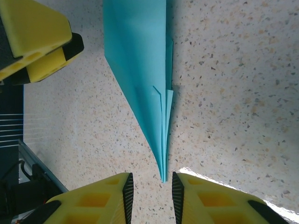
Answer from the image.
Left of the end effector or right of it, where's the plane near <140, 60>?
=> left
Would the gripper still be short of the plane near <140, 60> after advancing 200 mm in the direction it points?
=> No.
